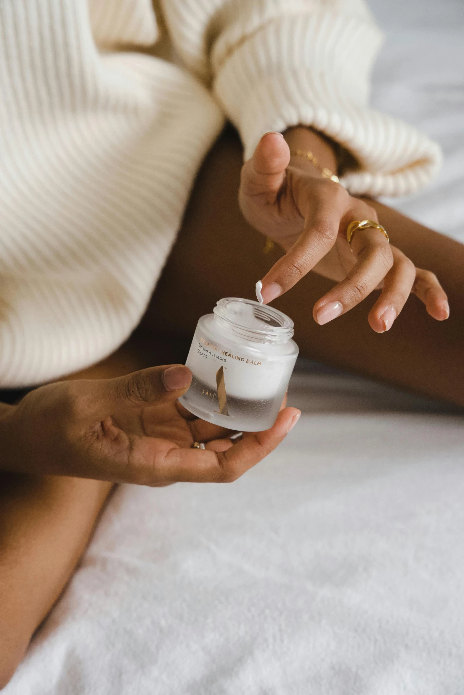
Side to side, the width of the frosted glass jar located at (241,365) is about 7 centimeters.
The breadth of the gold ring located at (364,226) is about 2 centimeters.
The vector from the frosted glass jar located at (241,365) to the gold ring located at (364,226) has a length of 10 centimeters.
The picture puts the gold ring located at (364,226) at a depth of 41 centimeters.
